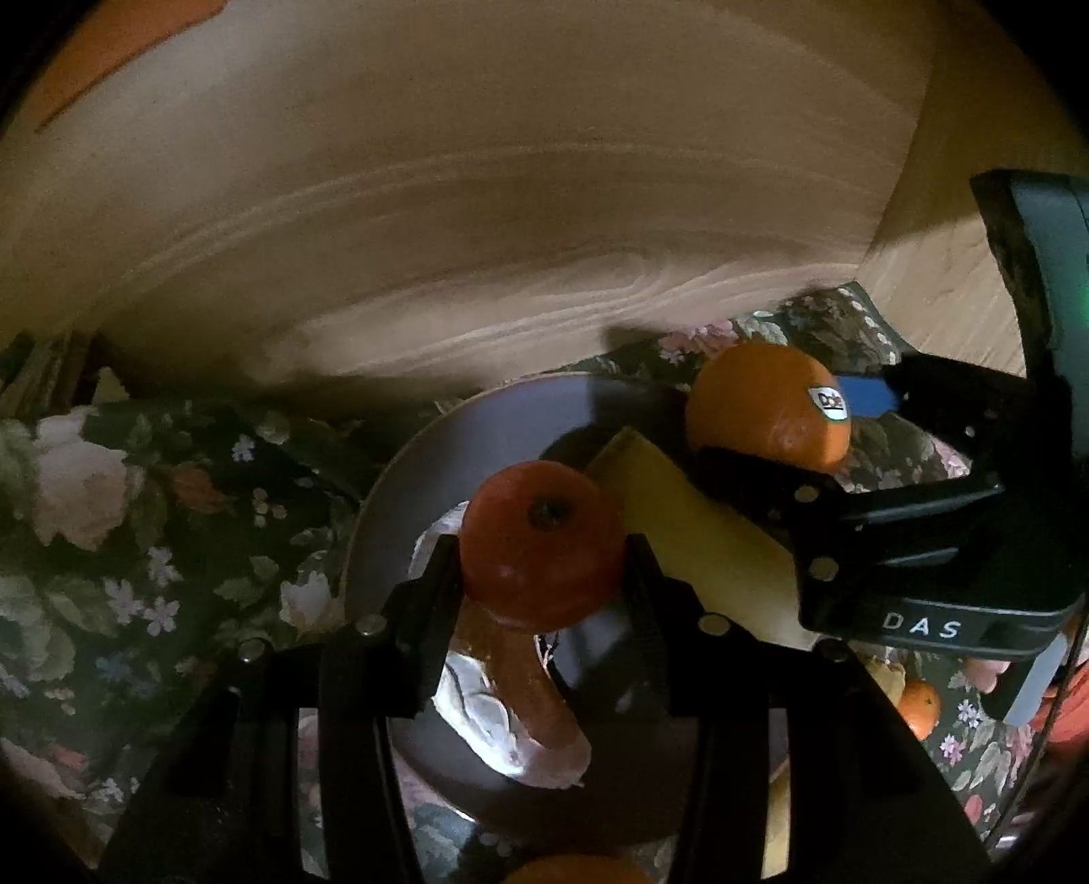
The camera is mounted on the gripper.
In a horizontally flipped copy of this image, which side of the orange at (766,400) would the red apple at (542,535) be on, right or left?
right

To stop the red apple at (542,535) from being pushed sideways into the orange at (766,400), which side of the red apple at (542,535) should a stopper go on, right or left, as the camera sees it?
right

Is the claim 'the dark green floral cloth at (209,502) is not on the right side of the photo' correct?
yes

